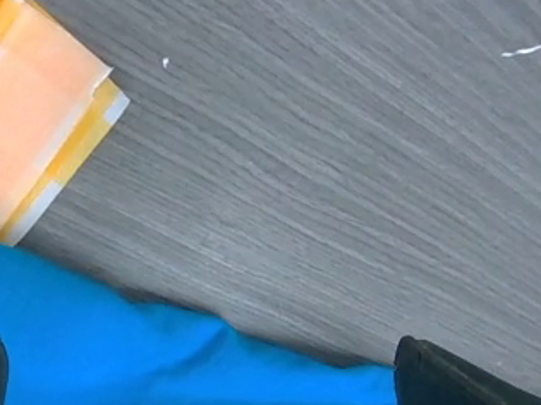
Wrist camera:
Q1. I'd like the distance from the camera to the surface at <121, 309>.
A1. 23.8 centimeters

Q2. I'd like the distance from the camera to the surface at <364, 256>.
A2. 28.8 centimeters

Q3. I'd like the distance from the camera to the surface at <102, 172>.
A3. 23.4 centimeters

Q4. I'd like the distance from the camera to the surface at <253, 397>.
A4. 26.8 centimeters

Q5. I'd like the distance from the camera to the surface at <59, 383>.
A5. 23.3 centimeters

